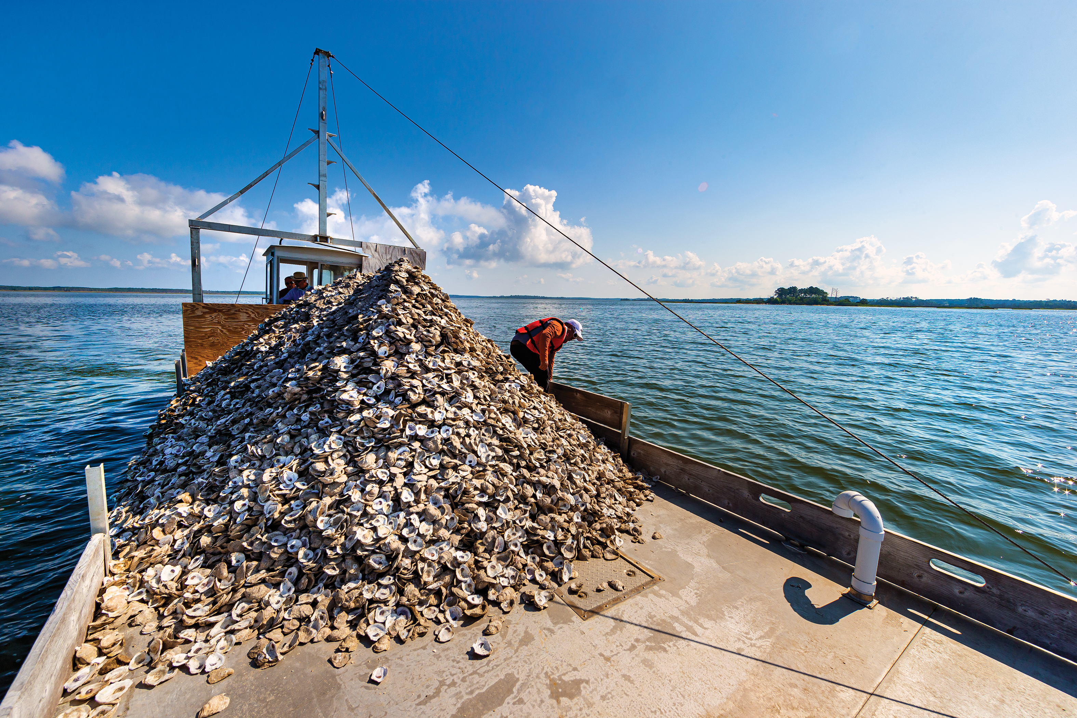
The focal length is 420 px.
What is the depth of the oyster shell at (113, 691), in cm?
255.9
